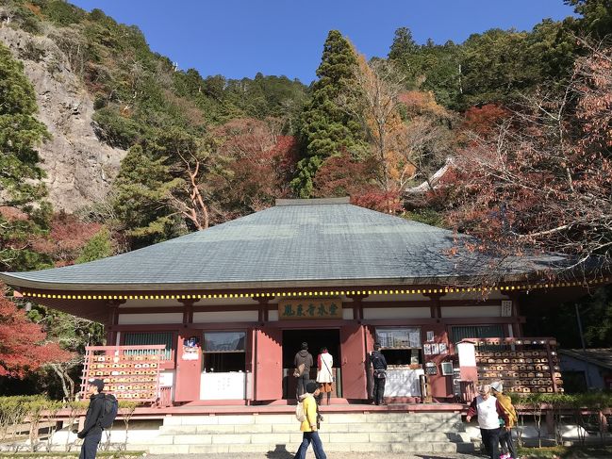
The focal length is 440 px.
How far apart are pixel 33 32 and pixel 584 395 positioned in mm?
51051

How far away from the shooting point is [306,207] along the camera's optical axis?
1706 cm

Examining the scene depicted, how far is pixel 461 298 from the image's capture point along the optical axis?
11.2 m

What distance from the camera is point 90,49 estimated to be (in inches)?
1842

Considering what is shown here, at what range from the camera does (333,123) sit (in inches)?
1206

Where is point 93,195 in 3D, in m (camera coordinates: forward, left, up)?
(34.57, 16.65, 2.66)

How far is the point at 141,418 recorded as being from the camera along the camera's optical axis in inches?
383

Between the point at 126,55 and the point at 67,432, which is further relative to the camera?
the point at 126,55

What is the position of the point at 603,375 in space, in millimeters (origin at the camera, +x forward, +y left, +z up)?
(13346, -8982, -4420)

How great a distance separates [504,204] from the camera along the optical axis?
412 inches

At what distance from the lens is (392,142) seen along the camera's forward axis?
94.8ft

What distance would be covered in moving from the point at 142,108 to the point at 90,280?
1502 inches

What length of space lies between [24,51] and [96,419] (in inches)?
1688

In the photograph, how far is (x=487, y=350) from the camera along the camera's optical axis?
11201mm

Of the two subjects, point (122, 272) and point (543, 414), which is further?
point (122, 272)

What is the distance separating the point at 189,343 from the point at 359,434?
480cm

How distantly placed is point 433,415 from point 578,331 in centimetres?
1315

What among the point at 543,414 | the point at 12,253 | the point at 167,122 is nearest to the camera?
the point at 543,414

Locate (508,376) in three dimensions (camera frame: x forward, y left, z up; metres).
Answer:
(9.45, -4.34, -3.15)

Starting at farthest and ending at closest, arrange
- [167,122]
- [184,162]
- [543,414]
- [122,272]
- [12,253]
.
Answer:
1. [167,122]
2. [184,162]
3. [12,253]
4. [122,272]
5. [543,414]

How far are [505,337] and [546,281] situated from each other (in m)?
1.71

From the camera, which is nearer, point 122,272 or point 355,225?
point 122,272

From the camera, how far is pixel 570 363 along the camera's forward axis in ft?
48.6
